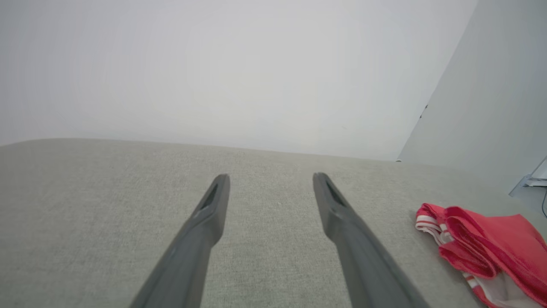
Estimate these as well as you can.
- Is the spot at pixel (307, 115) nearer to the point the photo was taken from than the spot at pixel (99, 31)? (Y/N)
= N
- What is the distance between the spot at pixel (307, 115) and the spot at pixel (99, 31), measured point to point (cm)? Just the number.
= 52.8
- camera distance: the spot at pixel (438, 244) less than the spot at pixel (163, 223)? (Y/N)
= N
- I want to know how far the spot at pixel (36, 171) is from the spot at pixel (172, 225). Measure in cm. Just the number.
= 22.8
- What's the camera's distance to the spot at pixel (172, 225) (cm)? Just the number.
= 23.0
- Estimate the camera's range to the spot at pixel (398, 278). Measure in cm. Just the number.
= 5.6
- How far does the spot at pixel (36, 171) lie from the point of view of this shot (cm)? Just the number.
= 27.6
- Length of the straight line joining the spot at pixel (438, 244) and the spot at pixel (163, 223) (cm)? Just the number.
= 34.3
